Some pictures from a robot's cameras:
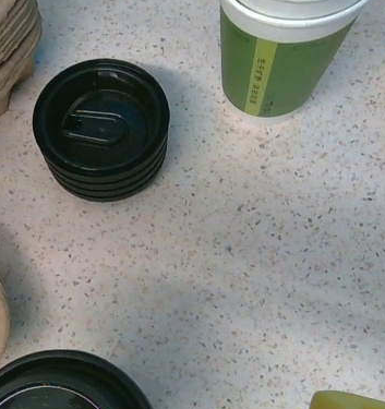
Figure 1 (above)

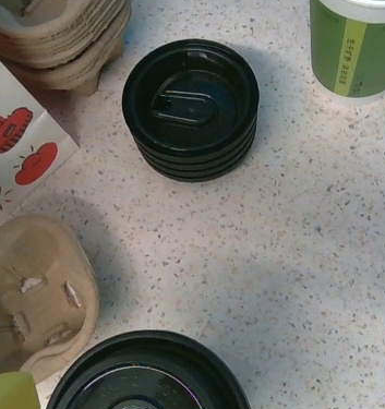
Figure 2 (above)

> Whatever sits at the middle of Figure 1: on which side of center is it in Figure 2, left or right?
right
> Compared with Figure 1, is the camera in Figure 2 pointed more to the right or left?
left
